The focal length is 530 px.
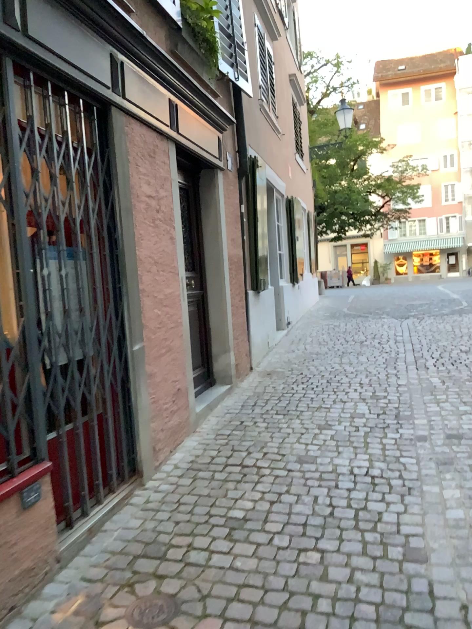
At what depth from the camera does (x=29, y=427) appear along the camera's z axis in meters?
2.19

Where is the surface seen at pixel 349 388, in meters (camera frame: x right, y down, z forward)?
(1.02, 0.72, 4.69)

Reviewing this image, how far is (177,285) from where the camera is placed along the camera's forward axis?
3.76m

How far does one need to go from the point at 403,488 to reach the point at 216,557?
3.57 ft

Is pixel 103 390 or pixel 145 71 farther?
pixel 145 71

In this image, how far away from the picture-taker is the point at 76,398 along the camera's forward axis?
251 centimetres

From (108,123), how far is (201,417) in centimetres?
226

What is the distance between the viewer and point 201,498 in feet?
9.11

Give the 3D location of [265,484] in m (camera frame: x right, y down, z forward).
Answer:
(0.17, 0.98, 2.91)

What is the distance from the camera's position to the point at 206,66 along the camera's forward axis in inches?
178

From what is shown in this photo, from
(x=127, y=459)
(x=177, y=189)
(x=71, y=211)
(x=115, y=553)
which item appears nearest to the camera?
(x=115, y=553)

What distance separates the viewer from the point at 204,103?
444 centimetres

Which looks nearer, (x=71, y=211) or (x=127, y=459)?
(x=71, y=211)

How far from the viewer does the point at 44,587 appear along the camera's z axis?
2082mm

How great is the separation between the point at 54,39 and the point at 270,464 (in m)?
2.52

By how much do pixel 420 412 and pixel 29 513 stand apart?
283 centimetres

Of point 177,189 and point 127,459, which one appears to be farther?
point 177,189

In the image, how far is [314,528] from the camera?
242 cm

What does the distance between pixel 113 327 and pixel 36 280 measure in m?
0.69

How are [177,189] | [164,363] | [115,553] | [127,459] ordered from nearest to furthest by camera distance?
[115,553], [127,459], [164,363], [177,189]

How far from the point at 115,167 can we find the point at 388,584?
2.44 metres

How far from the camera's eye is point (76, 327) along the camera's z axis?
2.59 m

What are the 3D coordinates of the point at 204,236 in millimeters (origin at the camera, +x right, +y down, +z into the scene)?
(-282, -656, 4801)
